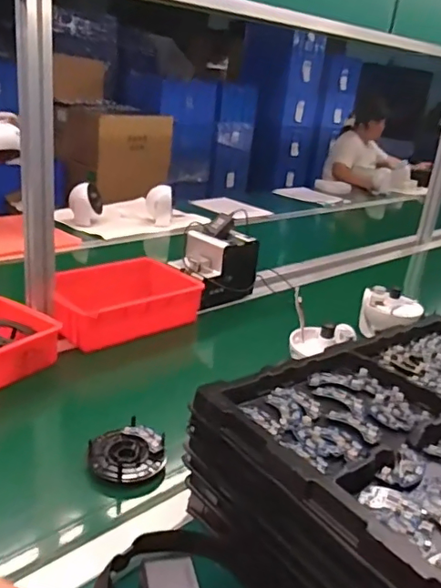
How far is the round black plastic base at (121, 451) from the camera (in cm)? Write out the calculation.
Edge pixels: (87, 451), (165, 451)
True span ≈ 10.2 cm
Apparent span = 165 − 87 = 78 px
Focal length ≈ 530 px
Depth = focal length × true span / apparent span = 530 × 10.2 / 78 = 69.3 cm
